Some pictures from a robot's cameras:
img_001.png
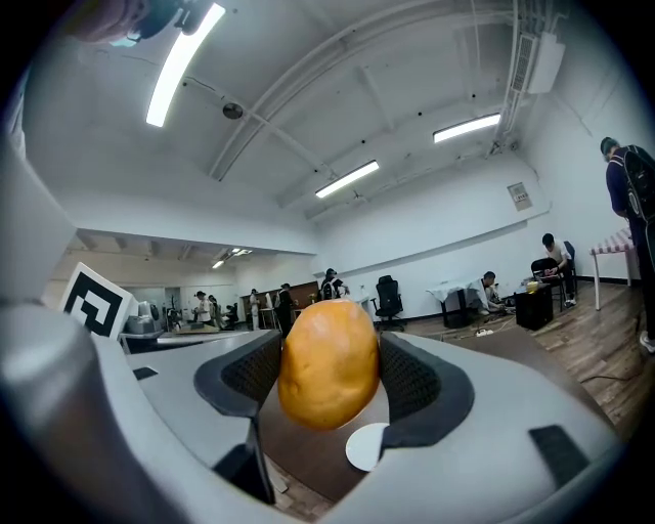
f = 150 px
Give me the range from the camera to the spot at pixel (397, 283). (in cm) 348
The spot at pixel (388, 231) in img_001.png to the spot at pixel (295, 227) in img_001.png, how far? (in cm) 246
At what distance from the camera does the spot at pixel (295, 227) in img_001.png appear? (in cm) 415
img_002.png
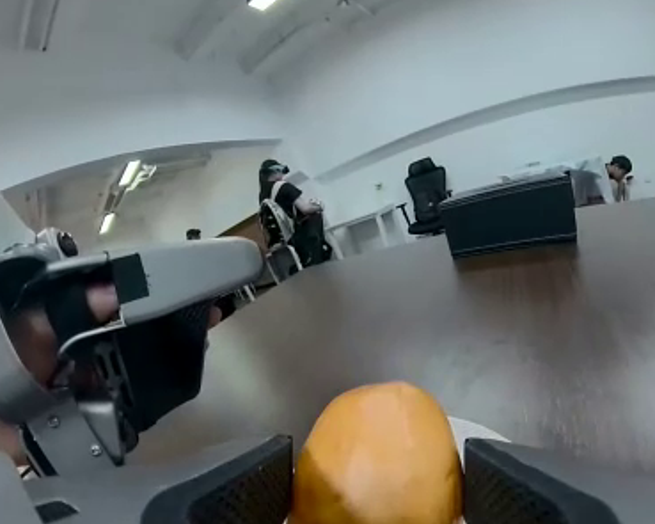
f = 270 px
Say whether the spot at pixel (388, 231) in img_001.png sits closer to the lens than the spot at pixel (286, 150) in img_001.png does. No
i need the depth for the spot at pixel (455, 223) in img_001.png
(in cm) 283
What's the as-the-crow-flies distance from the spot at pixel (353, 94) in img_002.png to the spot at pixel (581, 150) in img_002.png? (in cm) 290
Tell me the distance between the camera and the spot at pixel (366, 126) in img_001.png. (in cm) 215
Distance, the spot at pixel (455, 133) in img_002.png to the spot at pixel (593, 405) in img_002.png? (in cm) 363
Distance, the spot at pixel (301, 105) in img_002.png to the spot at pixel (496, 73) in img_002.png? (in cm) 269
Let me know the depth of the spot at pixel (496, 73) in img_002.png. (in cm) 246
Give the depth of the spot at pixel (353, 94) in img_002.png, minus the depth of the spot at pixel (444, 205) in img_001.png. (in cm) 53
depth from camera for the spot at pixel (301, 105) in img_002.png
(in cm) 396
